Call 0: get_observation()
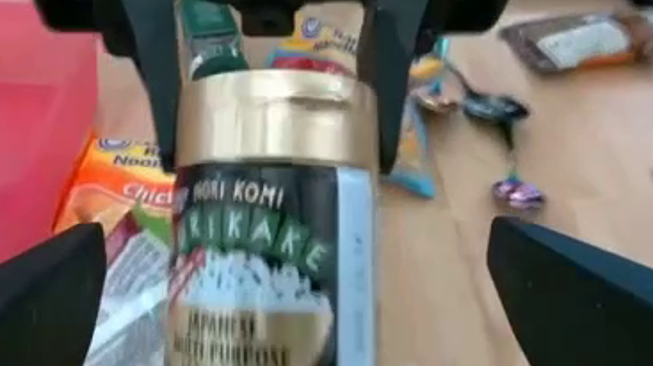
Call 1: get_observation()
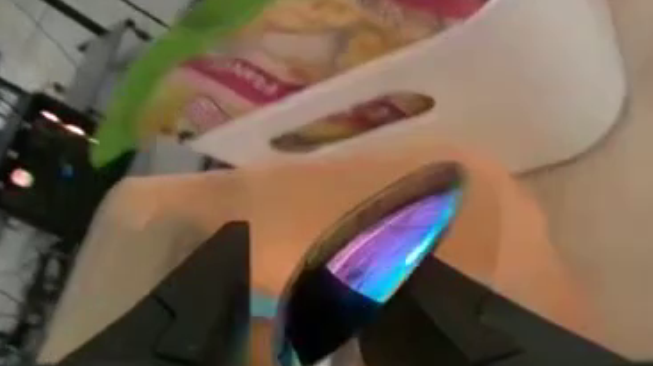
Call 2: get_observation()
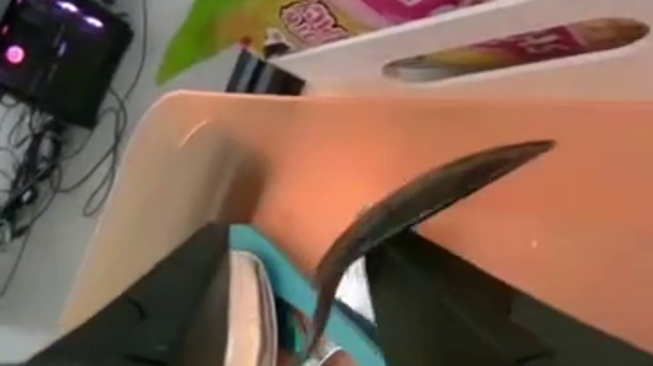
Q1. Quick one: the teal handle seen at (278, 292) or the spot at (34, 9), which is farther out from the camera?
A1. spot at (34, 9)

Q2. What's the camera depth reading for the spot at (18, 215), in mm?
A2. 2262

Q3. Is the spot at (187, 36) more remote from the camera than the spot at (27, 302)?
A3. No

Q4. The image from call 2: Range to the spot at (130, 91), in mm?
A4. 2050

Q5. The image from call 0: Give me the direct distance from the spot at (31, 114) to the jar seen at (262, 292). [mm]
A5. 329

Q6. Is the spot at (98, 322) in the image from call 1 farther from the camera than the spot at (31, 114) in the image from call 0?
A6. No

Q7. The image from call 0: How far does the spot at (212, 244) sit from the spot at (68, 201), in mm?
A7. 196

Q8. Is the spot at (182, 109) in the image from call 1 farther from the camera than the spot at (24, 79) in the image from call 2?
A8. No

